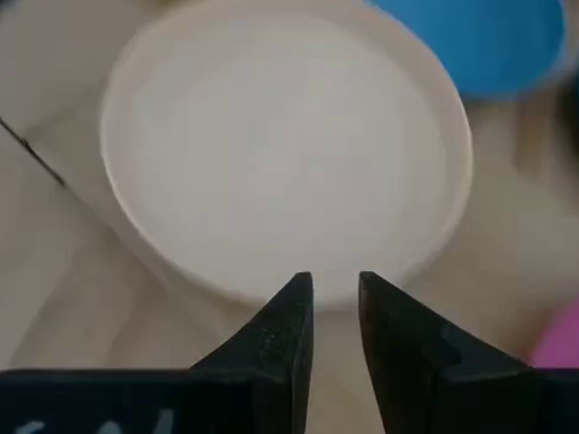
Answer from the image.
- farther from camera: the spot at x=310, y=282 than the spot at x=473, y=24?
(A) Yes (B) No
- (B) No
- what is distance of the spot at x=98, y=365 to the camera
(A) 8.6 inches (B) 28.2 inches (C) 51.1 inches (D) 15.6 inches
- (A) 8.6 inches
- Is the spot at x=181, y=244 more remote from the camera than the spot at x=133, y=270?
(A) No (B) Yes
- (A) No
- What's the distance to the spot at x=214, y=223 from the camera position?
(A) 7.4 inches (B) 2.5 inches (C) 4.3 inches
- (A) 7.4 inches
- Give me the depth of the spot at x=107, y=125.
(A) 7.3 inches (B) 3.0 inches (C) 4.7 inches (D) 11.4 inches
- (A) 7.3 inches
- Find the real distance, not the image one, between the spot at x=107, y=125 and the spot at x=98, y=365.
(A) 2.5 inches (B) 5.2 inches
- (B) 5.2 inches
